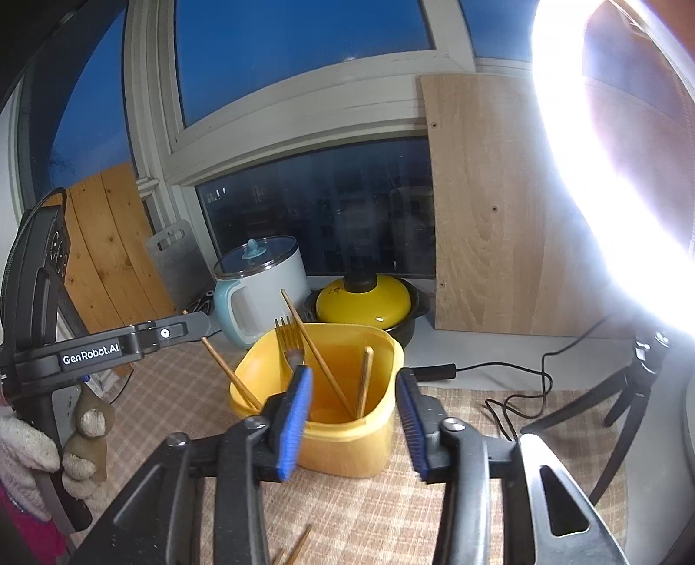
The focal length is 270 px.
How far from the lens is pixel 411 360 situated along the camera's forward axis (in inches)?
15.66

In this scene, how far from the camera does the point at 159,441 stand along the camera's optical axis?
30.2cm

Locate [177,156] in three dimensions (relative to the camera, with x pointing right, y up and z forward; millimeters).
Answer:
(-424, 358, 486)

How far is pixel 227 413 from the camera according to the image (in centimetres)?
35.1

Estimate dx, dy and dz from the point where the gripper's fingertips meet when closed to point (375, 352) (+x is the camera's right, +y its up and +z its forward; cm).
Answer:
(2.3, -1.0, 11.8)

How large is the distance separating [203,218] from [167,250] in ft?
0.457

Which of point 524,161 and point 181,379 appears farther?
point 181,379

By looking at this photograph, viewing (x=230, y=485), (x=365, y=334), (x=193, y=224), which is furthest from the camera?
(x=193, y=224)

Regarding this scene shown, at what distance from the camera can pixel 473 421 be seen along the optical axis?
0.285 metres

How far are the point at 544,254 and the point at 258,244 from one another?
1.694ft

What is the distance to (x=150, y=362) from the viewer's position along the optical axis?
1.560 ft

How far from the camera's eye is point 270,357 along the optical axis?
0.870 ft

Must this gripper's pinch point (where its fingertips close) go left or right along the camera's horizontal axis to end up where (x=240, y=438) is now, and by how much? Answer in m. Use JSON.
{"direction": "left", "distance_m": 0.035}

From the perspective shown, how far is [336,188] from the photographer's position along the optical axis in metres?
0.502

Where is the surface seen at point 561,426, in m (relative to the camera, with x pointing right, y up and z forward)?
(0.271, -0.159, 0.233)

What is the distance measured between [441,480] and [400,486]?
0.733 feet

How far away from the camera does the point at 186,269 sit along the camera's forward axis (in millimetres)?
628

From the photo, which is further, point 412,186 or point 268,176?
point 268,176

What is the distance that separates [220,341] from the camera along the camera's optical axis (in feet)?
1.678

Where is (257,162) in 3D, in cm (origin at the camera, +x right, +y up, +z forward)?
(-19.8, 29.8, 49.3)

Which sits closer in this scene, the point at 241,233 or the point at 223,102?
the point at 223,102

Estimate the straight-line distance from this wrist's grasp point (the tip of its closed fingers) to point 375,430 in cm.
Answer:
6.8

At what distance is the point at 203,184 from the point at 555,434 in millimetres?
878

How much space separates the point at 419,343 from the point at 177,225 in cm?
65.6

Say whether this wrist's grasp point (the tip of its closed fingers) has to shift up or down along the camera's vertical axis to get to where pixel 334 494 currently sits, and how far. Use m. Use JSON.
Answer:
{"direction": "down", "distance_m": 0.175}

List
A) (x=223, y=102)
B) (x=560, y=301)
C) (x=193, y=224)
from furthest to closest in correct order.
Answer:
(x=193, y=224) → (x=223, y=102) → (x=560, y=301)

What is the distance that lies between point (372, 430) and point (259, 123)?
51.4cm
